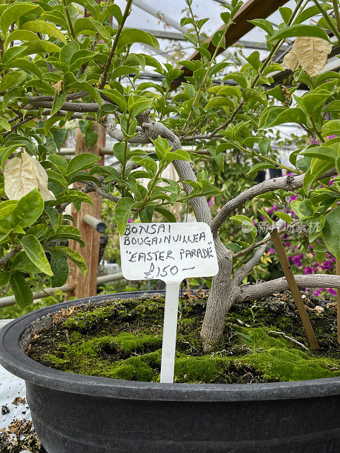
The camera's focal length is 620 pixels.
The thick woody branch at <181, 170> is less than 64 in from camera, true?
Yep
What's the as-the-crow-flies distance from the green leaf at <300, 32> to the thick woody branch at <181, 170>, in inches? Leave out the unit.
13.6
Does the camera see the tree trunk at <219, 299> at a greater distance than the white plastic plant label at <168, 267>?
Yep
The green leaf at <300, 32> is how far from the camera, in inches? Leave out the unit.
22.9
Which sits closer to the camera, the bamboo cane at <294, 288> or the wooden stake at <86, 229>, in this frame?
bamboo cane
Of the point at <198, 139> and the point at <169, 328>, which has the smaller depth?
point at <169, 328>
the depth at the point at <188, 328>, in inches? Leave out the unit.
36.9
